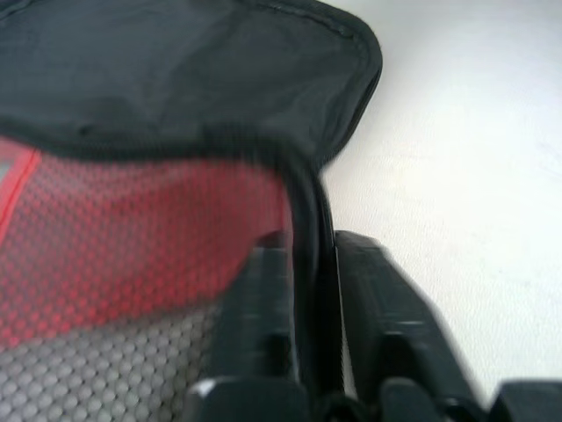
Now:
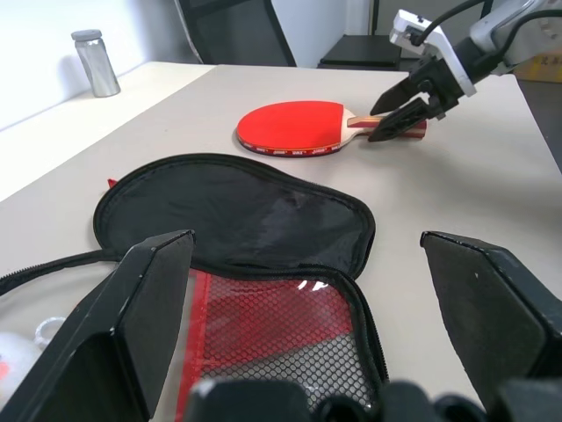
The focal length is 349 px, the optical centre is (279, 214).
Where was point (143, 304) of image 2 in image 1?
on the gripper
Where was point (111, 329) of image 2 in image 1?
on the gripper
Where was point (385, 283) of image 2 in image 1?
[414, 68]
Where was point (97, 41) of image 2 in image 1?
out of view
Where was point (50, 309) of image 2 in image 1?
out of view
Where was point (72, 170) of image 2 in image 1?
out of view
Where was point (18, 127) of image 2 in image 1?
out of view
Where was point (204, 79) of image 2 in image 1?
out of view
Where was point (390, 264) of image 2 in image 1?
[423, 44]
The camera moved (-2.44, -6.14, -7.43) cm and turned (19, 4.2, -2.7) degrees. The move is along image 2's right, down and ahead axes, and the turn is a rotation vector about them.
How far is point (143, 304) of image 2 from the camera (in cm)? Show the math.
Match in image 1: it moves with the camera, so can't triangulate
Estimated depth ≈ 6.6 cm
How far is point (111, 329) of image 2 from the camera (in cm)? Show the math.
Match in image 1: it moves with the camera, so can't triangulate
Estimated depth ≈ 5.8 cm
